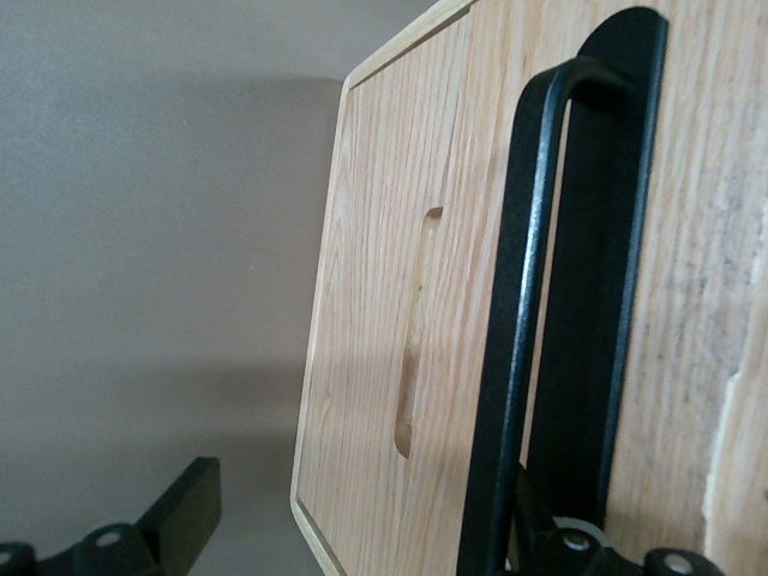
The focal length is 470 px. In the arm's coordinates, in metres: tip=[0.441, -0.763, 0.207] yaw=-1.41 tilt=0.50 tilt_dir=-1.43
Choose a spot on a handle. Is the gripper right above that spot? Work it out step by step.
Handle: pixel (609, 83)
Where the gripper would land: (239, 328)
Error right in the image ≈ 0.052 m
Error up in the image ≈ 0.112 m
Image right, in the arm's axes = (cos(yaw), sin(yaw)) = (cos(-1.41), sin(-1.41)) = (0.160, -0.987)
Image up, in the arm's axes = (-sin(yaw), cos(yaw)) = (0.987, 0.160)
Move = error right × image right + error up × image up = 0.052 × (0.160, -0.987) + 0.112 × (0.987, 0.160) = (0.119, -0.033) m
Goal = tip + move = (0.441, -0.763) + (0.119, -0.033) = (0.560, -0.796) m
Length of the move = √(0.119² + (-0.033)²) = 0.123 m
Lined up (within 0.02 m)? 0.123 ≥ 0.02, so no
